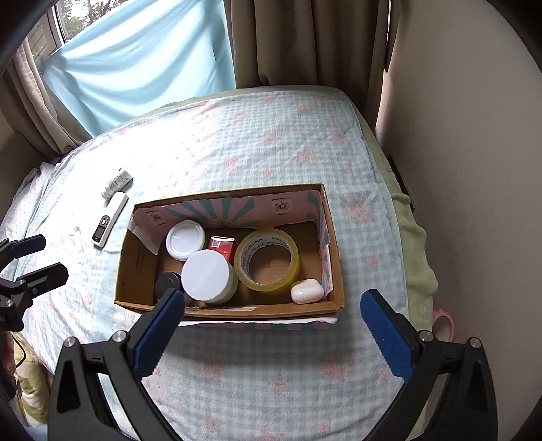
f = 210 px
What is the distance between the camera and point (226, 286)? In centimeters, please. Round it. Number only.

25

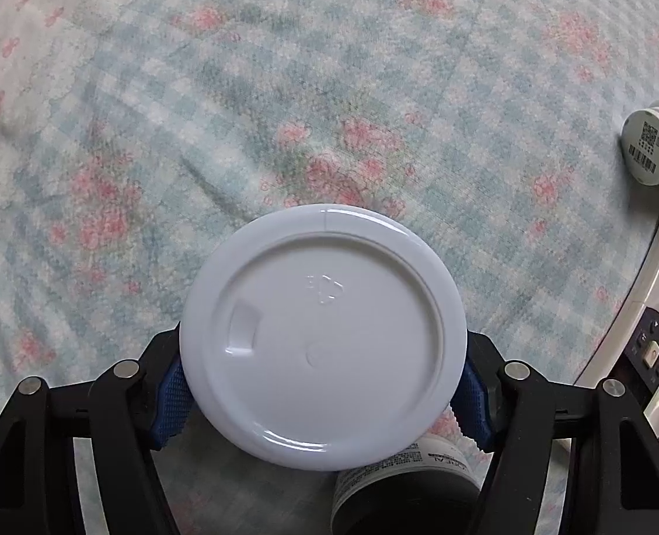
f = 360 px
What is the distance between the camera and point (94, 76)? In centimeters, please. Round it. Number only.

13

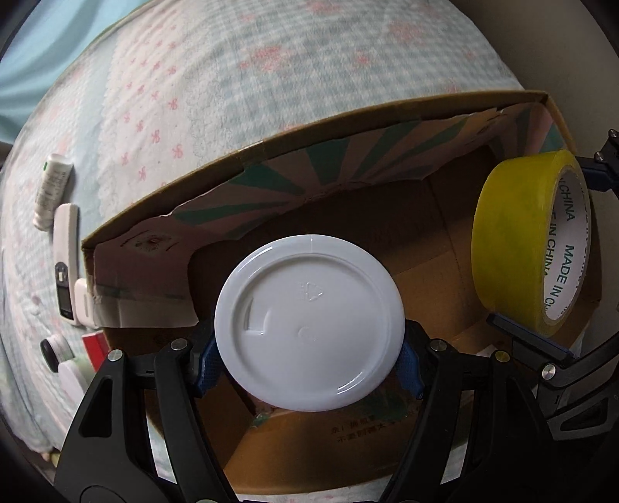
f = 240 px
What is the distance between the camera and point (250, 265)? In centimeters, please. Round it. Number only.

8

